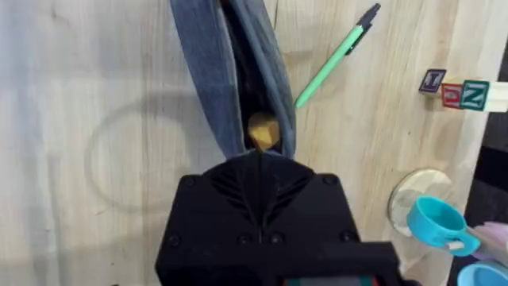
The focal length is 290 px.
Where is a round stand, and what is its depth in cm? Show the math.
Location: (427, 182)
Edge pixels: (389, 219), (449, 178)
Size in the image = sqrt((449 - 389)^2 + (219 - 178)^2) = 73 px
Physical size ≈ 10.1 cm
Depth = focal length * physical size / size in the image = 290 * 10.1 / 73 = 40.1 cm
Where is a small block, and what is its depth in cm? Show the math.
Location: (434, 75)
Edge pixels: (426, 91), (438, 69)
Size in the image = sqrt((438 - 426)^2 + (91 - 69)^2) = 25 px
Physical size ≈ 2.9 cm
Depth = focal length * physical size / size in the image = 290 * 2.9 / 25 = 33.6 cm
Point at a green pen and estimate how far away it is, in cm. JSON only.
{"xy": [357, 32], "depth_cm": 32.4}
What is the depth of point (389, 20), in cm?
33.8
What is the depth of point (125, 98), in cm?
29.6
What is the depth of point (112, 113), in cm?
29.7
